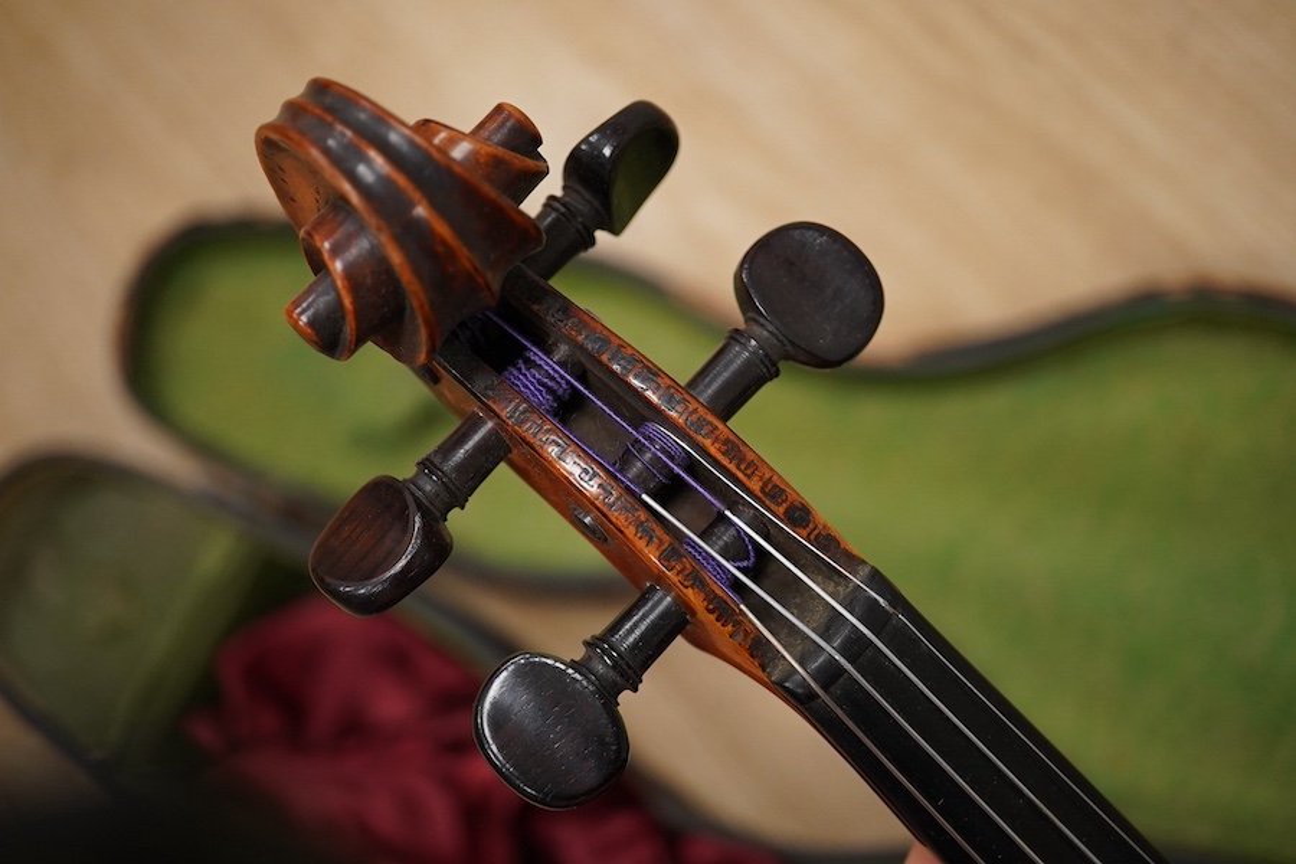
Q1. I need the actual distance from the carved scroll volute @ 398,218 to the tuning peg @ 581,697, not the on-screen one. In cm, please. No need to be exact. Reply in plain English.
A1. Straight-line distance, the carved scroll volute @ 398,218 to the tuning peg @ 581,697: 8 centimetres.

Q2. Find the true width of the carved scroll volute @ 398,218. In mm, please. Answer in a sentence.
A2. The estimated width of the carved scroll volute @ 398,218 is 40 millimetres.

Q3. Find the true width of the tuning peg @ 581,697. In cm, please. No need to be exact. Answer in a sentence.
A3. A gripper closing on the tuning peg @ 581,697 needs an opening of about 2 centimetres.

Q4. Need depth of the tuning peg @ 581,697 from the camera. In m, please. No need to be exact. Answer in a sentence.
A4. The tuning peg @ 581,697 appears at a camera distance of 0.24 metres.

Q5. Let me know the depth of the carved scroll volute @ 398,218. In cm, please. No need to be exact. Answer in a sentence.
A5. The z-distance from the camera to the carved scroll volute @ 398,218 is 22 centimetres.

